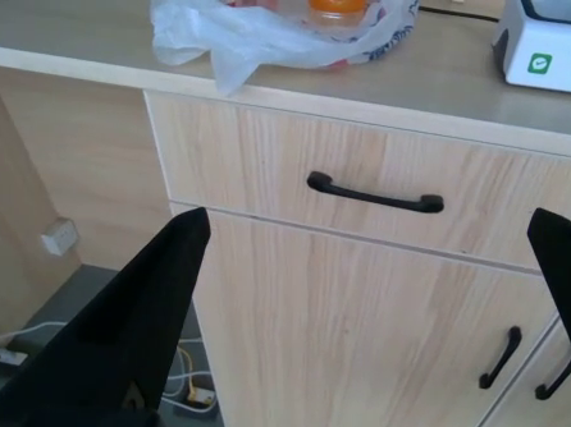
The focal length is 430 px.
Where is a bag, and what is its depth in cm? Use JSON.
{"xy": [252, 37], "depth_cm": 34.8}
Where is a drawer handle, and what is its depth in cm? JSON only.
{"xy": [428, 205], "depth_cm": 40.2}
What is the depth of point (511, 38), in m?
0.405
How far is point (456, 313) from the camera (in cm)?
51.5
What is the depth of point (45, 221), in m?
1.281
